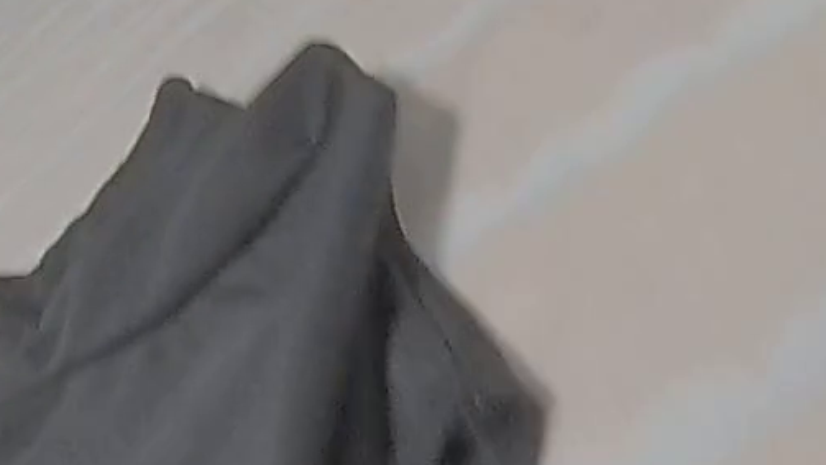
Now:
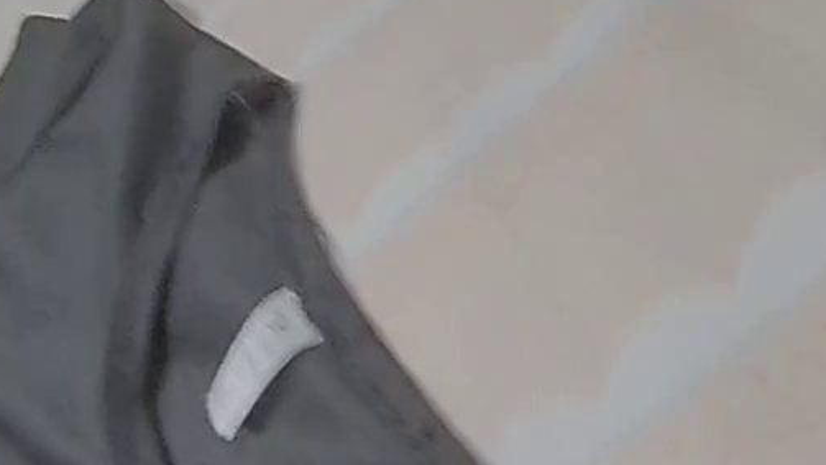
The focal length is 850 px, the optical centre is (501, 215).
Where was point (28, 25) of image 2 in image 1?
[176, 99]
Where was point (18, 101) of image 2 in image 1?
[174, 245]
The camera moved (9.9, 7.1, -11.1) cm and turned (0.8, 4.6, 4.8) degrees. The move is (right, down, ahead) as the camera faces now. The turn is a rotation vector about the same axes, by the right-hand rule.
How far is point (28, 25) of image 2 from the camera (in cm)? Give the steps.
In image 1: (176, 99)
Lens distortion: too large to triangulate
Estimated depth ~ 40.3 cm
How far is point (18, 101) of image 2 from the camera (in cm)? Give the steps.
In image 1: (174, 245)
Lens distortion: too large to triangulate
Estimated depth ~ 34.3 cm
